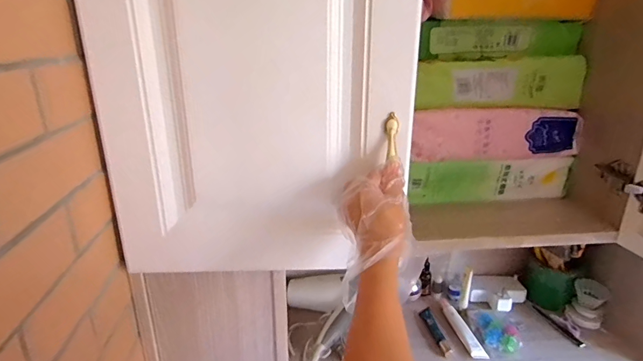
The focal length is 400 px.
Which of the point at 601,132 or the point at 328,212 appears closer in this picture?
the point at 328,212

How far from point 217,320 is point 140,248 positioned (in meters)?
0.169

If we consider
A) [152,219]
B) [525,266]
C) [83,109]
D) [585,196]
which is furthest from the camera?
[525,266]

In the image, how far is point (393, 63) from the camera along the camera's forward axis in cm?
45.6

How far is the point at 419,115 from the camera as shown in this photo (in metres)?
0.663

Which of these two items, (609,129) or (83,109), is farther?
(609,129)

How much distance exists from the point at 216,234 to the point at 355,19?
1.046ft

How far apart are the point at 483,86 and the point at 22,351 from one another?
0.683m

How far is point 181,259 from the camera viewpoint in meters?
0.536

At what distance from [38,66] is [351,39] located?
31.1cm

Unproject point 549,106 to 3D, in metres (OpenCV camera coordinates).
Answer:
(0.398, -0.130, 0.693)

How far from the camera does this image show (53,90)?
400mm

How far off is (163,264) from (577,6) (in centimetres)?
71.3

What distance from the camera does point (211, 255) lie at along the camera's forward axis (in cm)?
53.9

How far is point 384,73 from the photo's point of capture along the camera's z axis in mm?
461

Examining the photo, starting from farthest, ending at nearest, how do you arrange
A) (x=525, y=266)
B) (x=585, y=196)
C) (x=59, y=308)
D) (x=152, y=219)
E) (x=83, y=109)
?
1. (x=525, y=266)
2. (x=585, y=196)
3. (x=152, y=219)
4. (x=83, y=109)
5. (x=59, y=308)

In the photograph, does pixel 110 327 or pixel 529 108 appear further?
pixel 529 108

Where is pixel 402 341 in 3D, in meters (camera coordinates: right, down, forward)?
(0.073, 0.145, 0.361)

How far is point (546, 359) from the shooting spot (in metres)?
0.778

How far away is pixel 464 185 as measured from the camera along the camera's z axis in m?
0.713

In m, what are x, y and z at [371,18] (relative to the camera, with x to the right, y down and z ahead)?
(0.055, -0.178, 0.438)

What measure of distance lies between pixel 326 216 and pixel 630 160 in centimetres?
48.8

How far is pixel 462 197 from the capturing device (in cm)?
72.3
